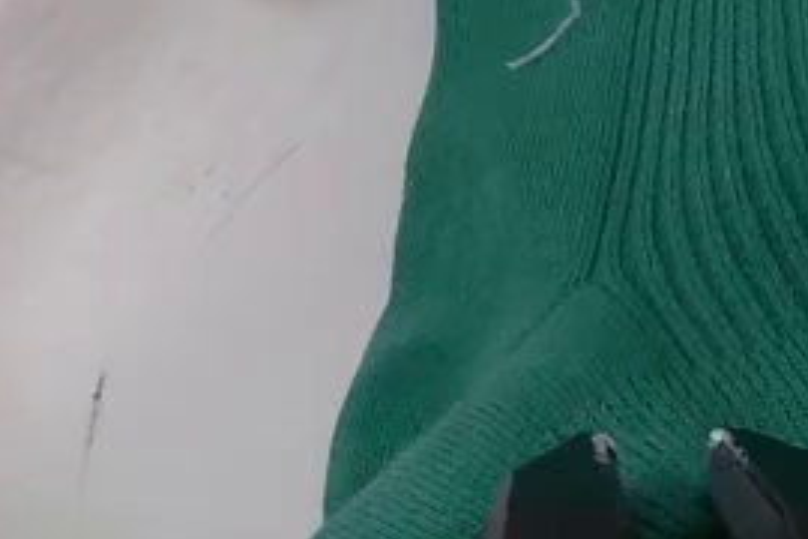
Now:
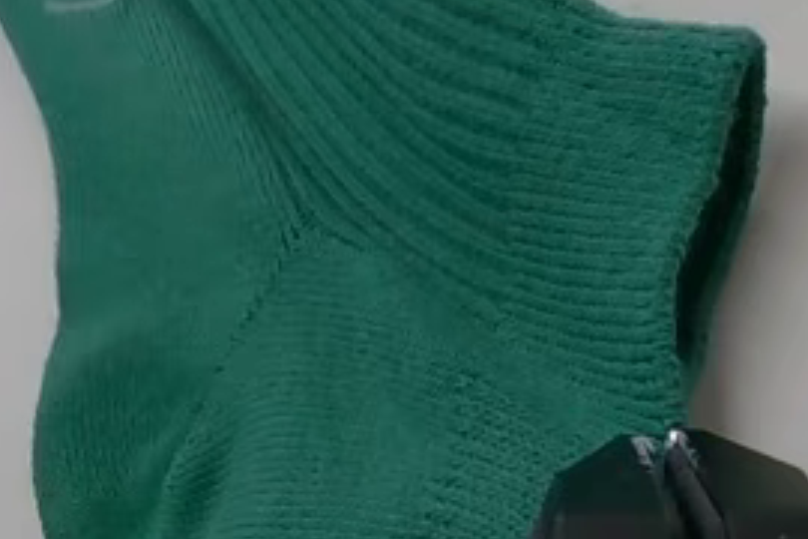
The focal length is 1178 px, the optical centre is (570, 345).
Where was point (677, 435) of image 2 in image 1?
on the gripper
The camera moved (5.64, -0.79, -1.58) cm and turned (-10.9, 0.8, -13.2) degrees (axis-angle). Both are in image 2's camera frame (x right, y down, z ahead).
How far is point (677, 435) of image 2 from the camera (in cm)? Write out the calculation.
Same point in image 1: it moves with the camera, so can't triangulate
Depth ~ 9.5 cm
